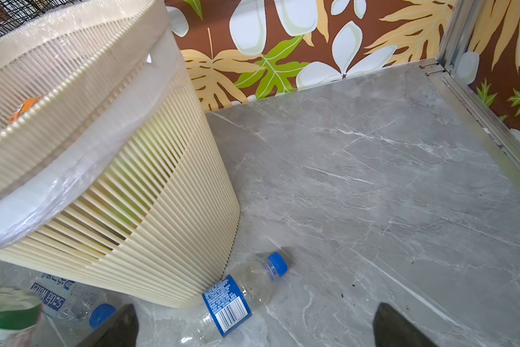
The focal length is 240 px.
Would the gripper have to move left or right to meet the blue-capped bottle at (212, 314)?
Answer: Left
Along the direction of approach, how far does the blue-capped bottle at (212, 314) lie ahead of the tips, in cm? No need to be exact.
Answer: About 12 cm
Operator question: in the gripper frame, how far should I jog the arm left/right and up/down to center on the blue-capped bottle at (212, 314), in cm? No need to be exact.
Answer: Left 4 cm; down 16 cm
